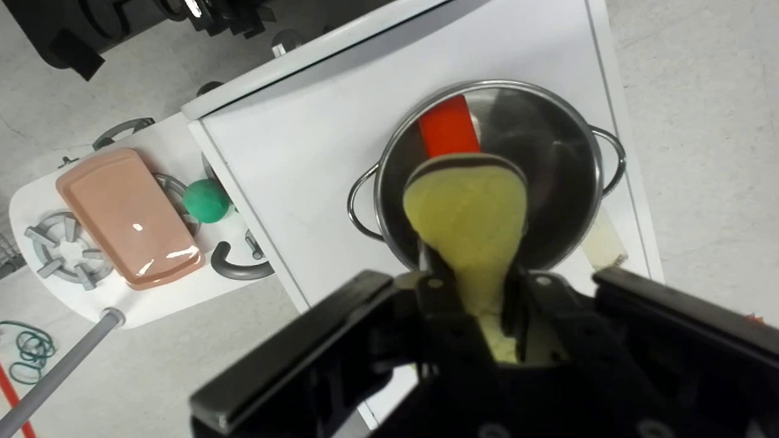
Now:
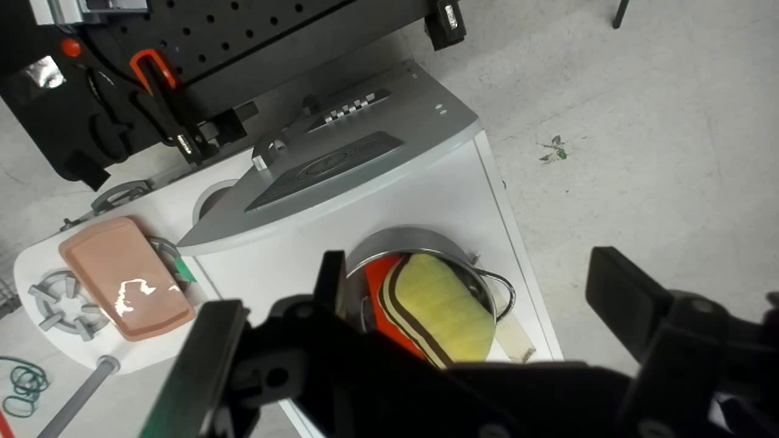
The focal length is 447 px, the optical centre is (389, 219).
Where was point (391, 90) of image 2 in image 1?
out of view
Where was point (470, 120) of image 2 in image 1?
out of view
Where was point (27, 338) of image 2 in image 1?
[32, 301]
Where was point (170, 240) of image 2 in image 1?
[177, 178]
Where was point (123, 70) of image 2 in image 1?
out of view
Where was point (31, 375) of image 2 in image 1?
[38, 340]
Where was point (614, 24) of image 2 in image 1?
out of view
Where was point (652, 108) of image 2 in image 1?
[702, 53]
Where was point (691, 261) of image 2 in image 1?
[735, 225]
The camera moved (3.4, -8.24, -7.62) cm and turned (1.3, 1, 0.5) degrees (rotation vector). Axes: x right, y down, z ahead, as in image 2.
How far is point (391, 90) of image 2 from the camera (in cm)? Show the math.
Match in image 1: out of view, so can't triangulate
Depth ≈ 62.9 cm
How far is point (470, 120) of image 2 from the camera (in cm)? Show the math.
Match in image 1: out of view, so can't triangulate
Depth ≈ 31.4 cm
